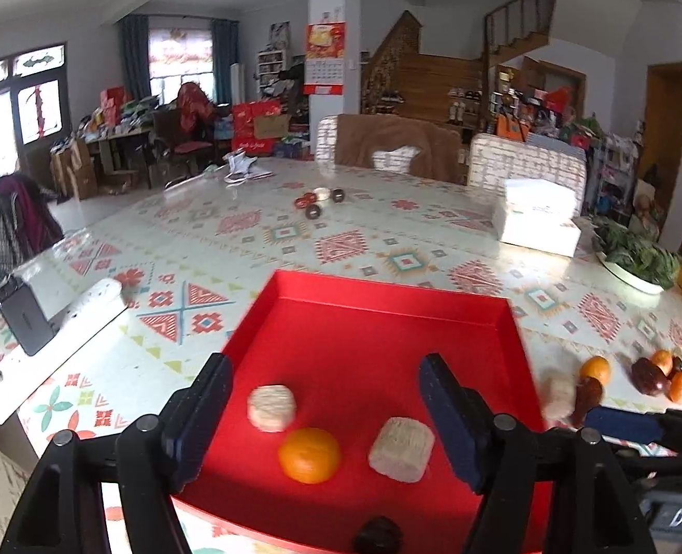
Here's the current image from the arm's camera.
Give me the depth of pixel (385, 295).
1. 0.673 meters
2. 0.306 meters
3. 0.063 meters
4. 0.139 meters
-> 2.
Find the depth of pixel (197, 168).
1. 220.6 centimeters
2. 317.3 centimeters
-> 2.
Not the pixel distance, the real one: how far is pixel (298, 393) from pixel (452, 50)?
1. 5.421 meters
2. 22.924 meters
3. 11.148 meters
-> 1.
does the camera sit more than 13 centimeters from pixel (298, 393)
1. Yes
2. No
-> 1.
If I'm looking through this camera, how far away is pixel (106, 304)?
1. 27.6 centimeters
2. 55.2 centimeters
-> 1.
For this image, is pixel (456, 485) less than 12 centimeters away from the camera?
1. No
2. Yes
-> 1.
